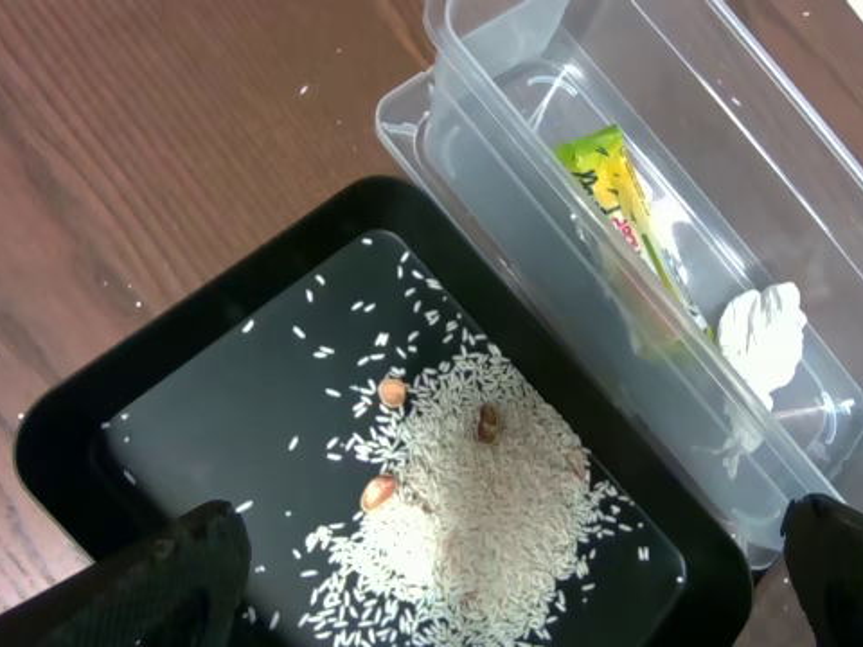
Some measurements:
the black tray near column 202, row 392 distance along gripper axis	151 mm.
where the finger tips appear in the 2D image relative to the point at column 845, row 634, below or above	Above.
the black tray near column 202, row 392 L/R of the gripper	Left.
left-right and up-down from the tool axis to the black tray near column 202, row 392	140 mm left, 69 mm down.
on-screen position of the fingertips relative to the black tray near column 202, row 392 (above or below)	Below.
